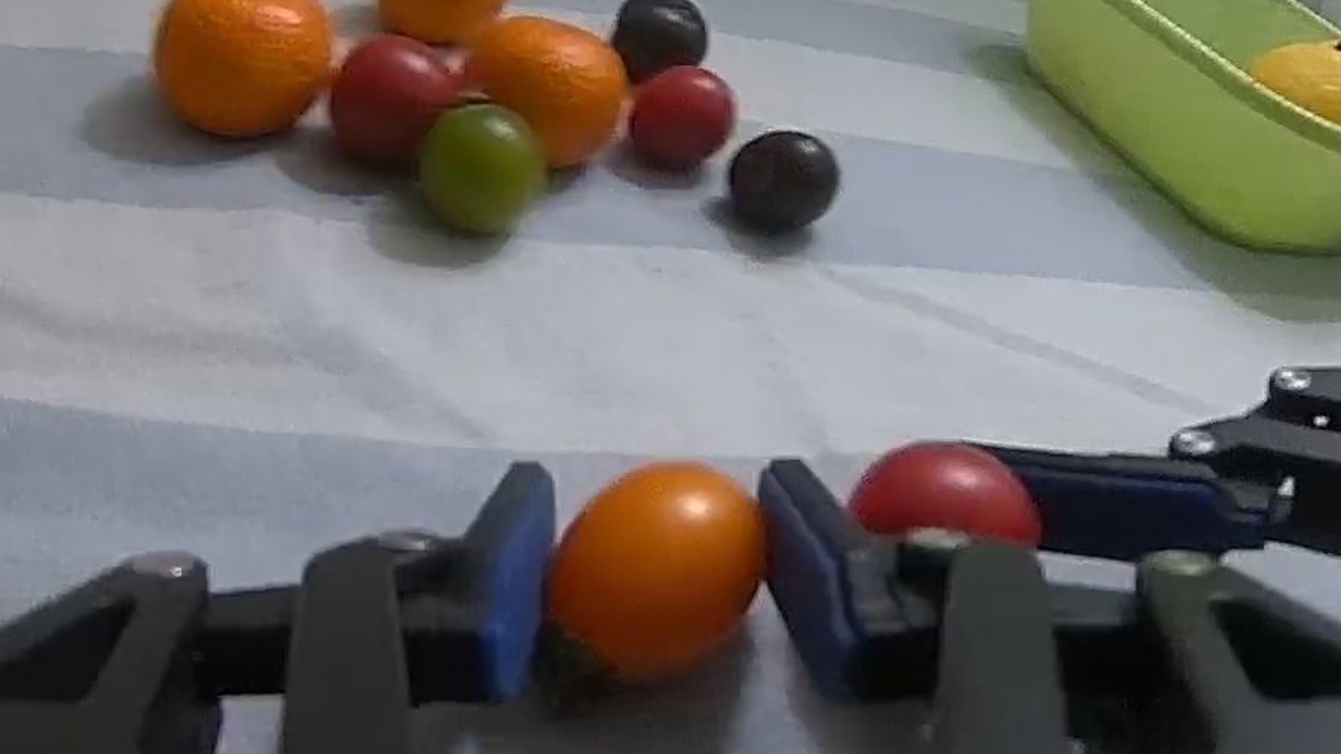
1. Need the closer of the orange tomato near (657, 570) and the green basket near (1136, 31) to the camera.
The orange tomato is nearer.
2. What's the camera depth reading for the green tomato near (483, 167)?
The depth is 21.5 cm.
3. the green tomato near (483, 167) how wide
2.5 cm
